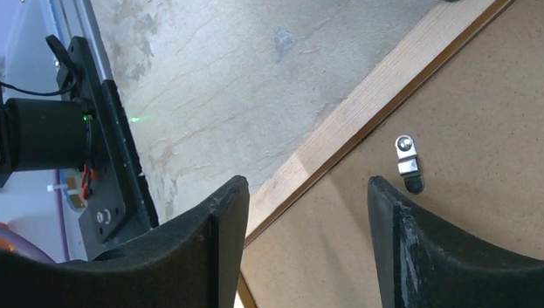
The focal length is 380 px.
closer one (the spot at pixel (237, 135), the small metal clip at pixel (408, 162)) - The small metal clip at pixel (408, 162)
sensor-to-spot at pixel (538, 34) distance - 11 centimetres
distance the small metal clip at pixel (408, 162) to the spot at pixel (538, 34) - 6 centimetres
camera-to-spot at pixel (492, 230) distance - 12 centimetres
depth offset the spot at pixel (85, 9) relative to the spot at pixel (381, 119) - 25 centimetres
